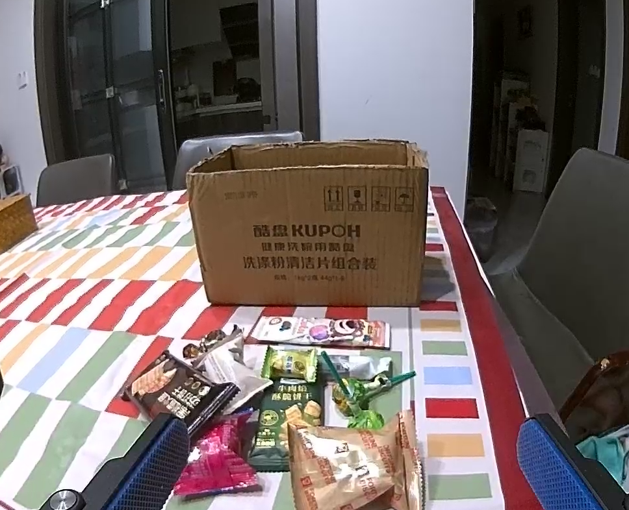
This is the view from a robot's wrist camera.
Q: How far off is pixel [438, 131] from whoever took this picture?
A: 1.48 m
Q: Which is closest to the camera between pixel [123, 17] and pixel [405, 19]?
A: pixel [405, 19]
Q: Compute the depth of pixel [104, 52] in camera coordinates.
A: 1.68 m
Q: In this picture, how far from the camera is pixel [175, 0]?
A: 3.29 m
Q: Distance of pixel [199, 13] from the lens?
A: 3.34 m
